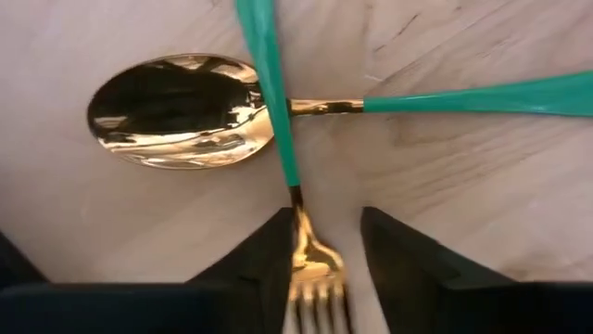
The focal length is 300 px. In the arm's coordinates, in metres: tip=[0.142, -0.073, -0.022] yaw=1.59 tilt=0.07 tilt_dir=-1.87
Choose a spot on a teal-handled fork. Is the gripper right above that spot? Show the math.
Teal-handled fork: pixel (277, 110)
Going straight down, the gripper lands at: (326, 222)
Offset right in the image: about -0.014 m
Offset up in the image: about 0.042 m
Image right, in the arm's axes = (cos(yaw), sin(yaw)) = (cos(1.59), sin(1.59)) = (-0.019, 1.000)
Image up, in the arm's axes = (-sin(yaw), cos(yaw)) = (-1.000, -0.019)
Move = offset right * image right + offset up * image up = -0.014 * (-0.019, 1.000) + 0.042 * (-1.000, -0.019) = (-0.042, -0.015) m
New position = tip + move = (0.142, -0.073) + (-0.042, -0.015) = (0.100, -0.088) m
Distance to move = sqrt((-0.042)^2 + (-0.015)^2) = 0.045 m
Lined up (within 0.02 m)? 0.045 >= 0.02, so no
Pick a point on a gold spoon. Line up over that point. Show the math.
Gold spoon: pixel (176, 110)
Going straight down, the gripper lands at: (326, 222)
Offset right in the image: about -0.043 m
Offset up in the image: about 0.042 m
Image right, in the arm's axes = (cos(yaw), sin(yaw)) = (cos(1.59), sin(1.59)) = (-0.019, 1.000)
Image up, in the arm's axes = (-sin(yaw), cos(yaw)) = (-1.000, -0.019)
Move = offset right * image right + offset up * image up = -0.043 * (-0.019, 1.000) + 0.042 * (-1.000, -0.019) = (-0.041, -0.044) m
New position = tip + move = (0.142, -0.073) + (-0.041, -0.044) = (0.101, -0.117) m
Distance to move = sqrt((-0.041)^2 + (-0.044)^2) = 0.060 m
Lined up to begin with (within 0.02 m)? 0.060 >= 0.02, so no
